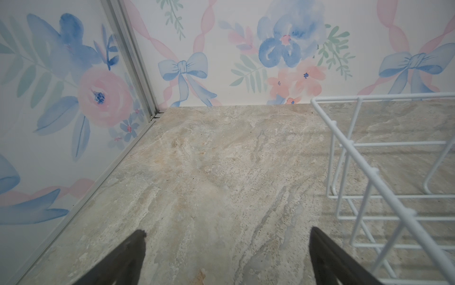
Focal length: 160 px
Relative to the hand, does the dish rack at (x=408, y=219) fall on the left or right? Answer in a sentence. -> The dish rack is positioned to the gripper's right.
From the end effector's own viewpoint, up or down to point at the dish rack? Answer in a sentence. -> For the fingers to point right at the dish rack, the wrist-cam view says move up.
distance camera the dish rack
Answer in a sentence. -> The camera is separated from the dish rack by 2.8 inches.
